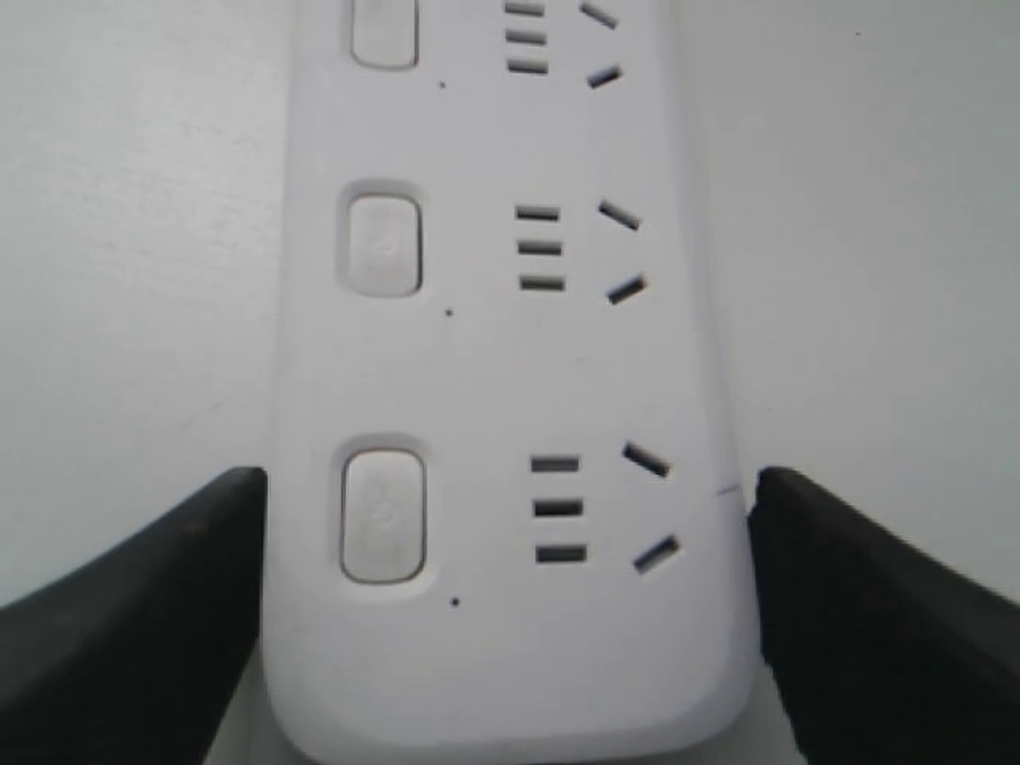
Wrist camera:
Along its longest axis, how long is the switch near column 384, row 482? (in millimetres) Digits only.
18
Estimate the switch near column 384, row 482's real width, not how big it looks in the image. (in millimetres) Digits only.
11
what depth is the switch near column 384, row 482 at
(in millimetres) Digits only.
108
